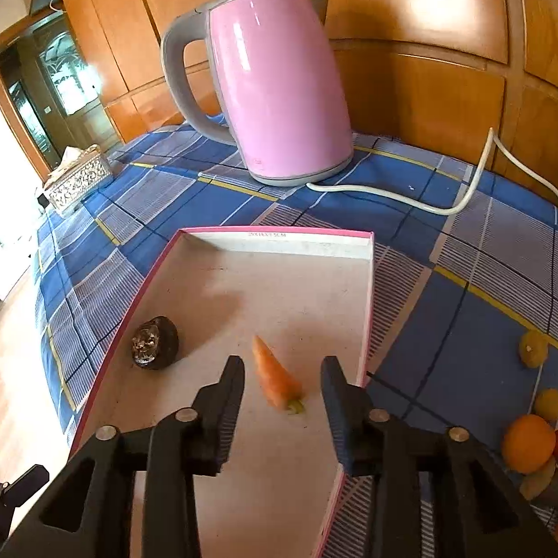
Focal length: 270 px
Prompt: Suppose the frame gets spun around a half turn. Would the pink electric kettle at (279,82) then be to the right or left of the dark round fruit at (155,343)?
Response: left

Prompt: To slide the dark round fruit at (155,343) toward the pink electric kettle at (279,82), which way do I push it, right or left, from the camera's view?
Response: right

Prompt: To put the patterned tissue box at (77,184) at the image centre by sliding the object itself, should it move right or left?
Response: right

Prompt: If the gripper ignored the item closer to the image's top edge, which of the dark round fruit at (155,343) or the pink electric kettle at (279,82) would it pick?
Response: the dark round fruit

